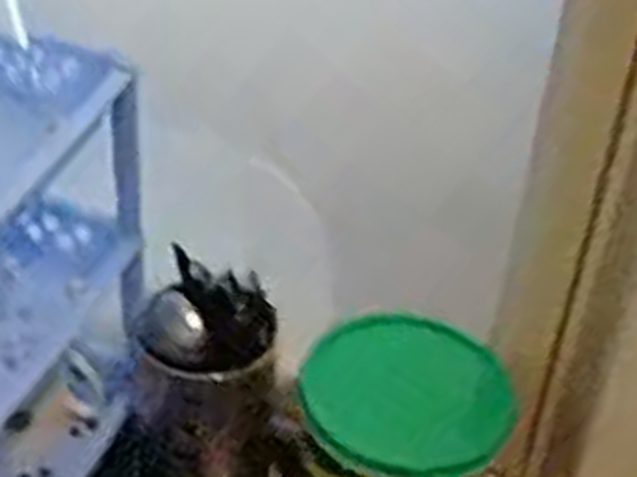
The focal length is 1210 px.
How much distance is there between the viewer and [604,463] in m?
0.879

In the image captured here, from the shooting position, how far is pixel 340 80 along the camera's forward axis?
0.798 meters

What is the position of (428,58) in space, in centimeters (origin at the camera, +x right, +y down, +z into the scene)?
(7.0, -11.6, 78.1)

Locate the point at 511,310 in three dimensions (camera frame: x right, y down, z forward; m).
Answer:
(0.135, 0.051, 0.860)

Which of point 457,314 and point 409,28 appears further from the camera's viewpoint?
point 457,314

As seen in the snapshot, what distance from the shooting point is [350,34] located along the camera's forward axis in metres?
0.780

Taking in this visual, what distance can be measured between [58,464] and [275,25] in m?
0.360

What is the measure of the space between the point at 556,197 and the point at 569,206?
11mm

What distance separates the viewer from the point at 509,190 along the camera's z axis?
82.2 centimetres

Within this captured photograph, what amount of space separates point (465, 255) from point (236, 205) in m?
0.163

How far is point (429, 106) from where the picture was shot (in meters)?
0.799

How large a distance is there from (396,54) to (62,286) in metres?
0.282

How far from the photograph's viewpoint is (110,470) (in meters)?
0.887

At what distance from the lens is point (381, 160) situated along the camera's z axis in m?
0.825

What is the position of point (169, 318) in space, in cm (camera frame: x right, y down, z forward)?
(-9.9, 5.3, 79.6)

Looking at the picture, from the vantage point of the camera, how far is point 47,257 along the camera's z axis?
84.9 cm

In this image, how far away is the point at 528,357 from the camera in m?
0.873

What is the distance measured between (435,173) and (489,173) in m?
0.036

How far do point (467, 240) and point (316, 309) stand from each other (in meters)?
0.117
